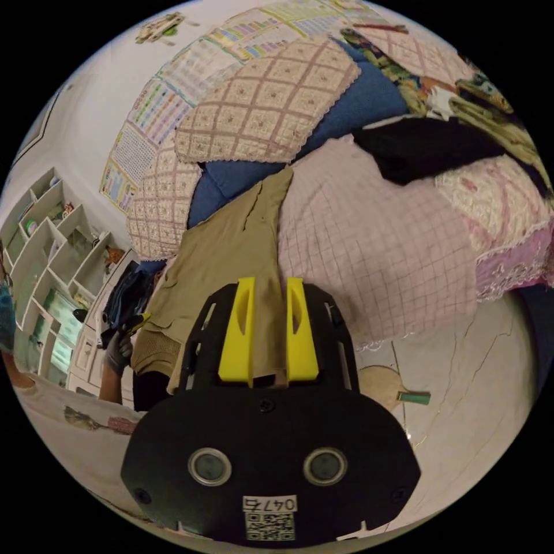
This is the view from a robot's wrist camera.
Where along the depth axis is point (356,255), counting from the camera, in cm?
Along the camera's viewing axis, point (356,255) is 20.3 centimetres out.
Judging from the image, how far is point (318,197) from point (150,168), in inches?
The distance separating point (318,197) and point (150,168) is roughly 46.9 inches.
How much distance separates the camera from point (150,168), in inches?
Point (150,168) has a depth from the camera of 29.2 inches.
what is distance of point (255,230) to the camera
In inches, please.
Relative to the camera, point (255,230) sits at a depth of 15.1 inches.
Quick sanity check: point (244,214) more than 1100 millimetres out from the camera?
No
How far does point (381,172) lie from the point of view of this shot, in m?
The z-distance from the camera to point (381,172) is 0.245 metres.
